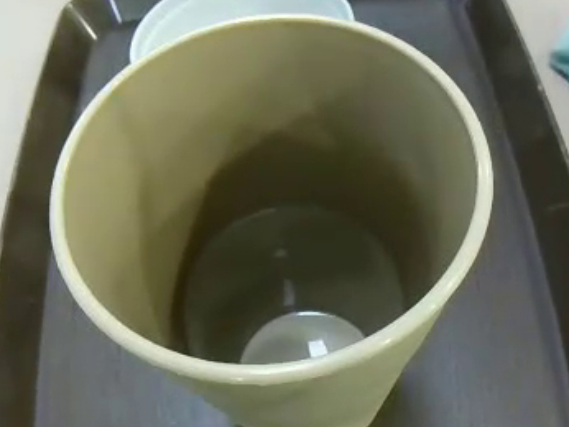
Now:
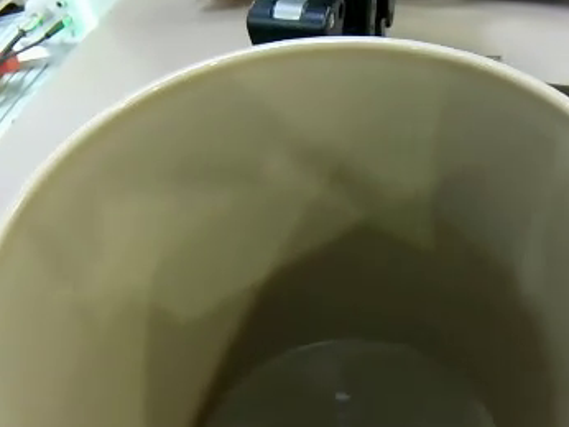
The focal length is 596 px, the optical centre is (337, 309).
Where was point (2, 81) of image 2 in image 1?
out of view
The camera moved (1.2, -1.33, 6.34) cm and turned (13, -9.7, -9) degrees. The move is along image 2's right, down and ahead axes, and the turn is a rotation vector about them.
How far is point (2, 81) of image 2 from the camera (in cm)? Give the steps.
Match in image 1: out of view, so can't triangulate
Estimated depth ≈ 75.2 cm
